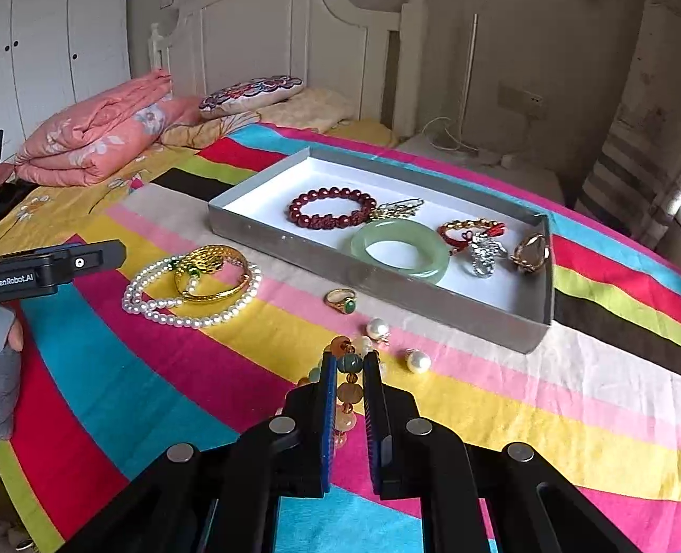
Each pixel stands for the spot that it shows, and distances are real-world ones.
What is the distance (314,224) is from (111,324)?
193 mm

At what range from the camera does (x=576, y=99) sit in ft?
2.339

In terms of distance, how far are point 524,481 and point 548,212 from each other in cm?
41.0

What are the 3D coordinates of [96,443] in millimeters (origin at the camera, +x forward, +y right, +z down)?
(136, -149, 100)

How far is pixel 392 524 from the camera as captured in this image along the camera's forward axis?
0.399 feet

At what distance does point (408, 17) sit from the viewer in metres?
0.781

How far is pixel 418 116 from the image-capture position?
1.030 m

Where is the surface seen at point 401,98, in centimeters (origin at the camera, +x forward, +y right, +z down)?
(98.2, 20.6, -61.1)

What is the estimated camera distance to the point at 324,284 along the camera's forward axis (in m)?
0.245

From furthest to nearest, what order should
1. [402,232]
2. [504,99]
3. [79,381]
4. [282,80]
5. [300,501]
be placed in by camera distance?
[282,80]
[504,99]
[402,232]
[79,381]
[300,501]

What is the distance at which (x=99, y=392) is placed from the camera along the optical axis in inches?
6.41

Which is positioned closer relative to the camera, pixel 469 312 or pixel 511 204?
pixel 469 312

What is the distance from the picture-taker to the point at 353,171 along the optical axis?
0.370m

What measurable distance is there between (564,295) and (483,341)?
113mm

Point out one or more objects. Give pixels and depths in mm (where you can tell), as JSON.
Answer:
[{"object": "ring", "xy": [342, 301]}, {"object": "tray", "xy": [451, 304], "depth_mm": 203}, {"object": "pearl earrings", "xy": [419, 361], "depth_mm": 183}, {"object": "bead strand", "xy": [347, 384]}]

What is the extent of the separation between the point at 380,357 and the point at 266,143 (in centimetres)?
41.4

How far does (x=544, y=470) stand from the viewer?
50 millimetres

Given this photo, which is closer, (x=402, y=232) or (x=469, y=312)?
(x=469, y=312)
